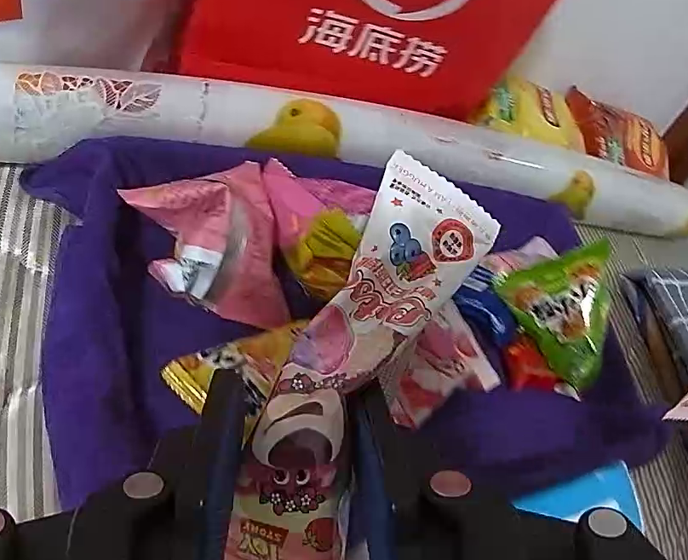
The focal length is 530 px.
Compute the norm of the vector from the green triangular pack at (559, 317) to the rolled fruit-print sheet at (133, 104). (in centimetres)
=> About 26.1 cm.
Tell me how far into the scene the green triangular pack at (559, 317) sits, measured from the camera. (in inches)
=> Somewhere near 11.3 in.
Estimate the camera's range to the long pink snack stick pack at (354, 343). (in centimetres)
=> Its depth is about 12.0 cm.
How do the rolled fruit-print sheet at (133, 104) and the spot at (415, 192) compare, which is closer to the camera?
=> The spot at (415, 192) is nearer the lens.
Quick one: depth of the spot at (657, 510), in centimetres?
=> 31.8 cm, roughly.
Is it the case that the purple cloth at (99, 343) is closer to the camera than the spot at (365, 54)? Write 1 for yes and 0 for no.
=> 1
